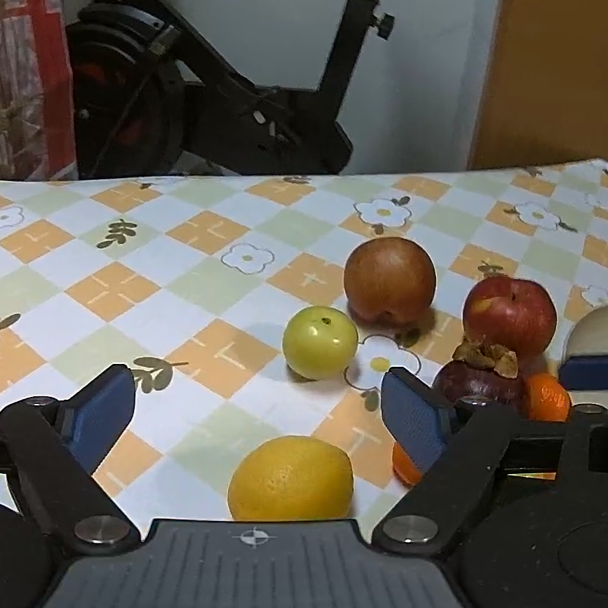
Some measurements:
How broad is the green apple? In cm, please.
4.6 centimeters
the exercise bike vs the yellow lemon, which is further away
The exercise bike
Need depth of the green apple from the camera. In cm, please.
30.4 centimeters
